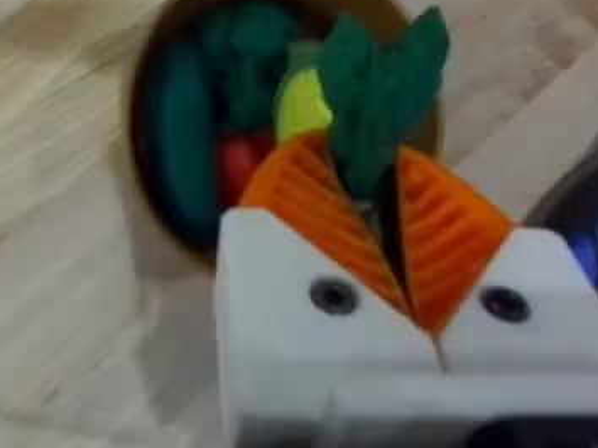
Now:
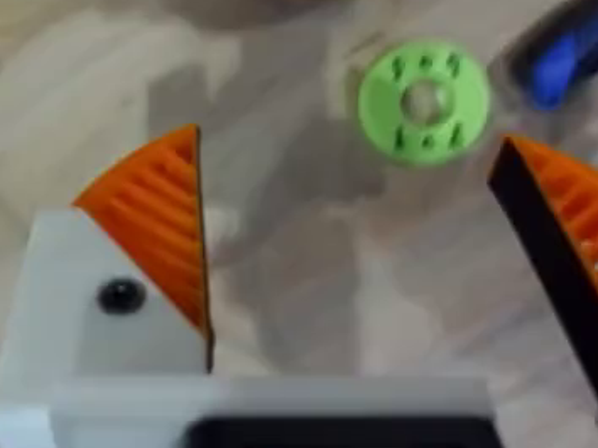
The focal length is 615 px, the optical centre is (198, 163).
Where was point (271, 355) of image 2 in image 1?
out of view
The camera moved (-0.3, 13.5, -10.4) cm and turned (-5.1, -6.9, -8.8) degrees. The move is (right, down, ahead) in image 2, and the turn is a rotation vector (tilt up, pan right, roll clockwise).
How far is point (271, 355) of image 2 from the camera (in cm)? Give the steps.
Same point in image 1: out of view, so can't triangulate
Depth by eye ≈ 46.0 cm
